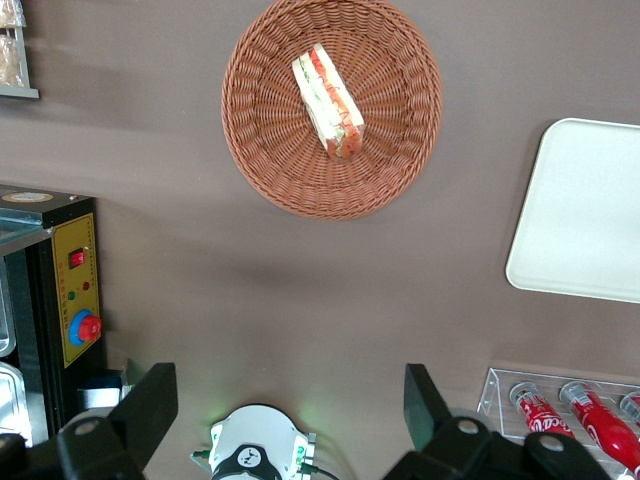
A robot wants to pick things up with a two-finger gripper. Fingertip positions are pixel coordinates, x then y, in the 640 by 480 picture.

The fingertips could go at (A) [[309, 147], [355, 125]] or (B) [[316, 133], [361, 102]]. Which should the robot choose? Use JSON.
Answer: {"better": "B", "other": "finger_hits_object"}

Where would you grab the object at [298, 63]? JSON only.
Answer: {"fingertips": [[310, 123], [361, 101]]}

